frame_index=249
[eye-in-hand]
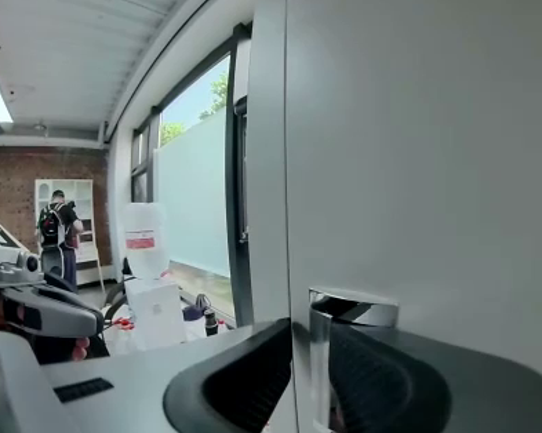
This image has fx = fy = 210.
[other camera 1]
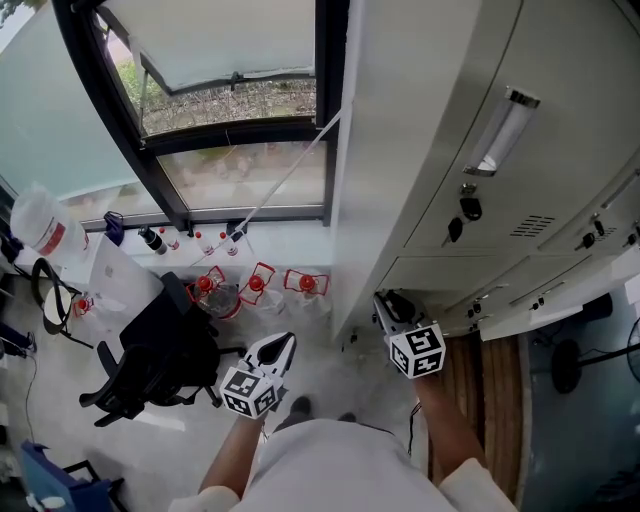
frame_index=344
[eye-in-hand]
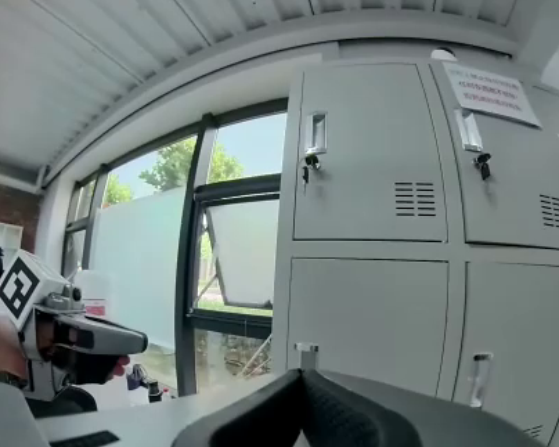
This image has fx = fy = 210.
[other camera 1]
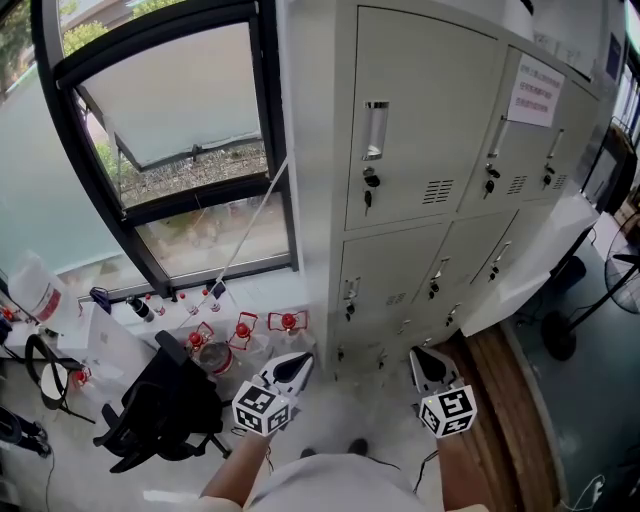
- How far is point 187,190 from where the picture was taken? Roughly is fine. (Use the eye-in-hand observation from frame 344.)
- 1.5 m.
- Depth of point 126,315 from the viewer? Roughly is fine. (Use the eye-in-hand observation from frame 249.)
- 1.5 m.
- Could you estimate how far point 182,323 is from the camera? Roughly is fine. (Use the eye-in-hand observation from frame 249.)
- 1.3 m.
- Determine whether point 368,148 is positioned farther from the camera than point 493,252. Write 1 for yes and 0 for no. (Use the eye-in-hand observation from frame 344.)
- 1
